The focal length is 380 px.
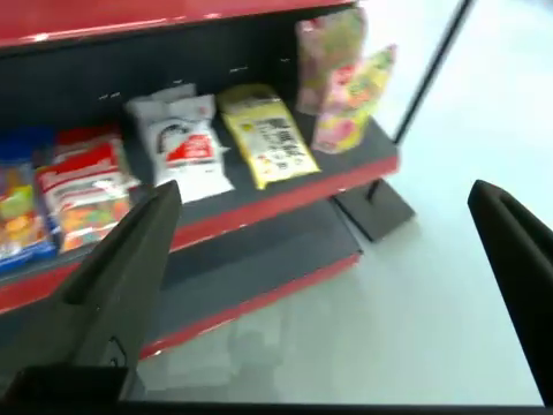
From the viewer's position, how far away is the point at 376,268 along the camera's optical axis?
1.348 metres

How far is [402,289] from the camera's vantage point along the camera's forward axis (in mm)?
1319

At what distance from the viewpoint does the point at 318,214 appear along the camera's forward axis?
1.273 meters

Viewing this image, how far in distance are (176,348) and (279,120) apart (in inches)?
27.26

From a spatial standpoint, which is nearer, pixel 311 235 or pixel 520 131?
pixel 311 235

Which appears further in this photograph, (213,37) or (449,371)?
(449,371)

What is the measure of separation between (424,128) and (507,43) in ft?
3.876

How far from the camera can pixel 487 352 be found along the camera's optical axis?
1.233 m

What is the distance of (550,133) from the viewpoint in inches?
78.54

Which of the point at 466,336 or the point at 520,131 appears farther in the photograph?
the point at 520,131

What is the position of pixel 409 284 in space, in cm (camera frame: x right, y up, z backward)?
(47.8, -27.5, -133.7)

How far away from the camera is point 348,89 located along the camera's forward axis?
71.2cm

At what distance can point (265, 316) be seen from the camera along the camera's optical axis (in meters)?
1.177

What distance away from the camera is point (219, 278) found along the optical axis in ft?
3.552

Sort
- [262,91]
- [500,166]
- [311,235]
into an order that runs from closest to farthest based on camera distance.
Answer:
[262,91]
[311,235]
[500,166]

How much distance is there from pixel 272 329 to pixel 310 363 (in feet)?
0.495

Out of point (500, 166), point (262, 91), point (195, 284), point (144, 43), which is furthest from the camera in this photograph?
point (500, 166)

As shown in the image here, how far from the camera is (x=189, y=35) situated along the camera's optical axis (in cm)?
74.7

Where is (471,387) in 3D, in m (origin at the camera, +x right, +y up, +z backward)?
(0.614, -0.566, -1.162)

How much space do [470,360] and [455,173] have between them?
2.862ft

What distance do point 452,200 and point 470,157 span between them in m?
0.317

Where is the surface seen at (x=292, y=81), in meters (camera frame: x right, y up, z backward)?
(0.041, 0.308, -0.933)

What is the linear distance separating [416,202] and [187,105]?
3.892 ft
